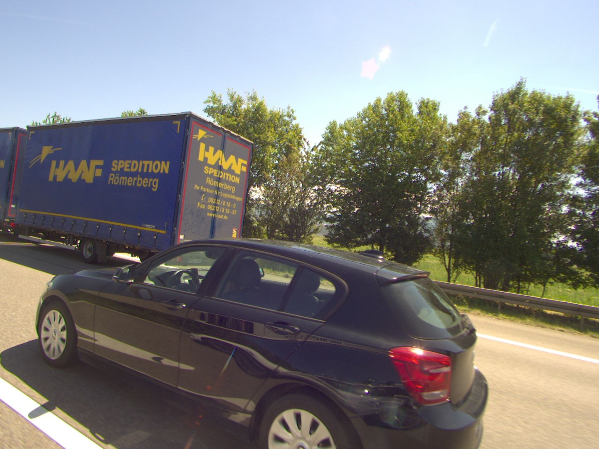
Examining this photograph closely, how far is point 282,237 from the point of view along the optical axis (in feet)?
68.1

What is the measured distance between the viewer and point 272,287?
361 cm

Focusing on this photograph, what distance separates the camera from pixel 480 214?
1496 cm

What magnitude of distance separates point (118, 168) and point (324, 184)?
11.8 m

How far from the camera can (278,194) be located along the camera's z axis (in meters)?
21.0

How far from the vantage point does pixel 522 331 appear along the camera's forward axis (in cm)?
915

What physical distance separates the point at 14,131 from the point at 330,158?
42.8 ft

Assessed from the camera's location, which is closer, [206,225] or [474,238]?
[206,225]

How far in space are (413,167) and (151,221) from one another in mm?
12353

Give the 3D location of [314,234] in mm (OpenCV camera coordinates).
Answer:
(879, 583, 21768)

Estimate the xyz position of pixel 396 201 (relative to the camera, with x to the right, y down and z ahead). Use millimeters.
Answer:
(4631, -1076, 17904)

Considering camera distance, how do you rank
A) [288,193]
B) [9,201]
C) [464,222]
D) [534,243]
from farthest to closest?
[288,193] → [464,222] → [534,243] → [9,201]

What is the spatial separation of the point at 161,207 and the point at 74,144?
4487mm

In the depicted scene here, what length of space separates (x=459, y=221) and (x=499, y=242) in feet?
5.59

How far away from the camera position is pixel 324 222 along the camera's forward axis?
20.0 meters

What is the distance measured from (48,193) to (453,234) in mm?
16798

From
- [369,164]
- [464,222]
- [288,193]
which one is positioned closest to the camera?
[464,222]

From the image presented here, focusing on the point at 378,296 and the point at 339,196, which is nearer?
the point at 378,296

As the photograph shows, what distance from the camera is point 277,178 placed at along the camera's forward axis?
2177 centimetres

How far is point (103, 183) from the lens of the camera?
995 cm

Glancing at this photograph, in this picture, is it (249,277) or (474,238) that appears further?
(474,238)

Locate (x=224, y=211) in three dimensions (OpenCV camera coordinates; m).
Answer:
(-1.78, -0.29, 8.65)

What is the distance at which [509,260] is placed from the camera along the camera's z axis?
49.5 ft
